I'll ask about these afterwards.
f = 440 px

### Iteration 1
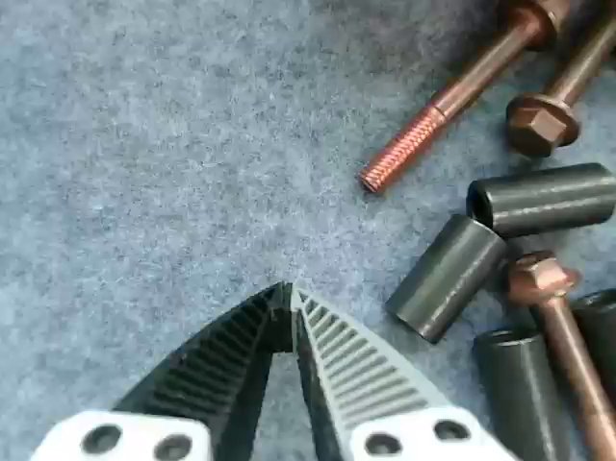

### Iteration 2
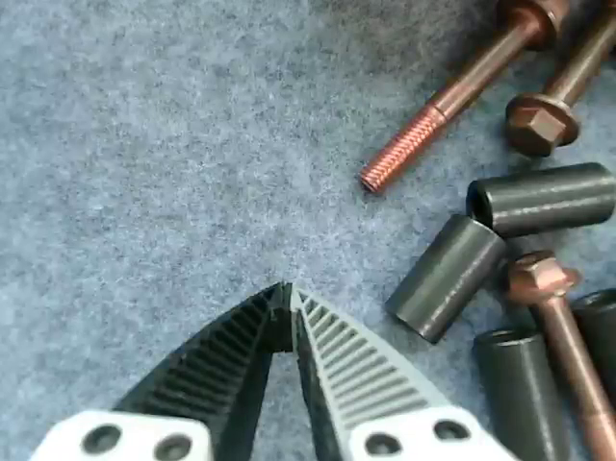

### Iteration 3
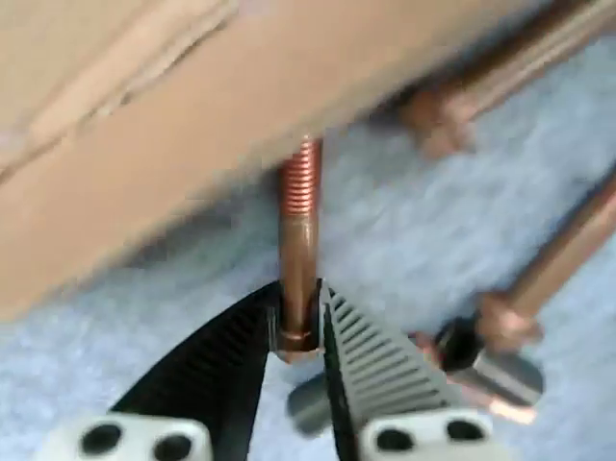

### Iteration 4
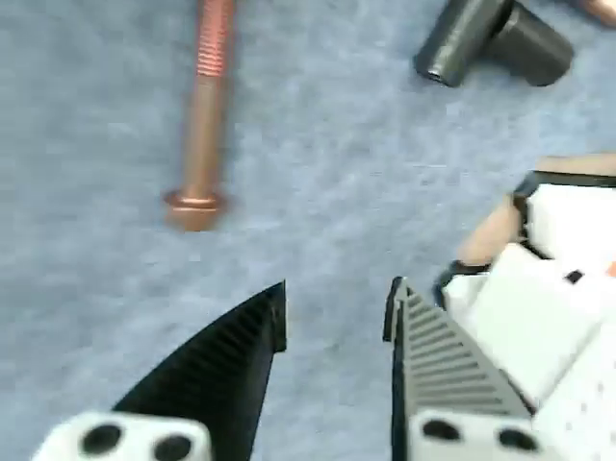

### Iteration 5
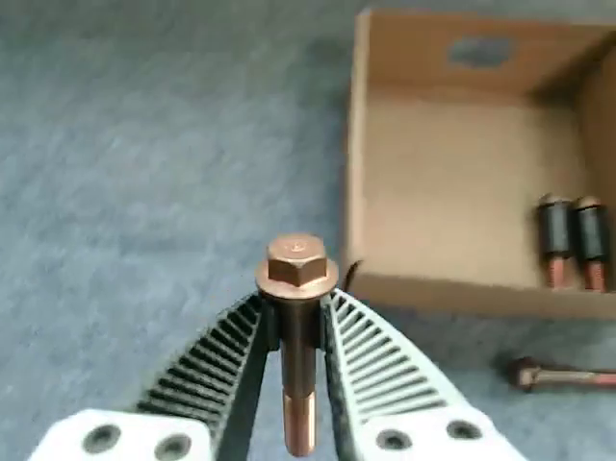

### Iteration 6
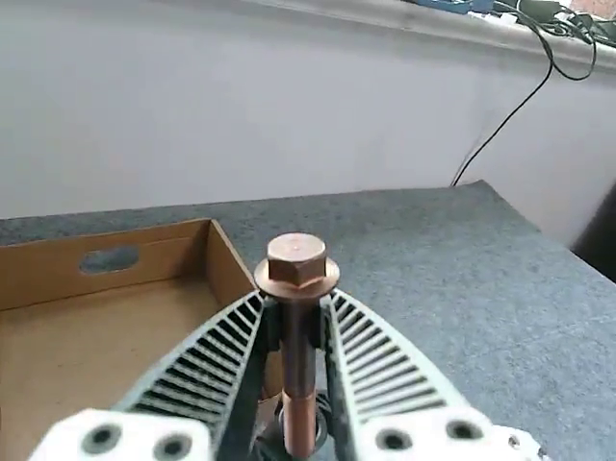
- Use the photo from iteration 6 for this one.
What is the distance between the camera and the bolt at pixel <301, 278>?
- ~10.6 cm.
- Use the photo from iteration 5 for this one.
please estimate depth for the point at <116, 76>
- ~33.6 cm.
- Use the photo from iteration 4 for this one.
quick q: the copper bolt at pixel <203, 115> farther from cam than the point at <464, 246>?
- No.
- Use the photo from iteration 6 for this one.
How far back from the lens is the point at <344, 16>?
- ~47.4 cm.
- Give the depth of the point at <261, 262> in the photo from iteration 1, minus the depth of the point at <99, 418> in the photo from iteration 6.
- 4.9 cm.
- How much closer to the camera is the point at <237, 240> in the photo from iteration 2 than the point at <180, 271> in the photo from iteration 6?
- 28.0 cm.
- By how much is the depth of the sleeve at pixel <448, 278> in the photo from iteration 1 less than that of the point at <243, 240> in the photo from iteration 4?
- 4.5 cm.
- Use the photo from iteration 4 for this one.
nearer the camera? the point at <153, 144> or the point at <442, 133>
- The point at <153, 144>.
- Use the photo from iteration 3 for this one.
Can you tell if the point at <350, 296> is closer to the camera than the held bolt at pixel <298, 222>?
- No.
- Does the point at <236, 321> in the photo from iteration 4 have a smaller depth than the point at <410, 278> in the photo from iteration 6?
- Yes.
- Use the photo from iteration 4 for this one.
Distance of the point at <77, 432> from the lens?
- ~7.0 cm.
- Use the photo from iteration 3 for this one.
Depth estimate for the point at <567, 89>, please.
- ~8.3 cm.
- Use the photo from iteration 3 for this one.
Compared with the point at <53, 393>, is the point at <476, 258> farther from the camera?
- No.
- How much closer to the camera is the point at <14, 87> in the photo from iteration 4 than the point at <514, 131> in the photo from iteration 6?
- 62.3 cm.
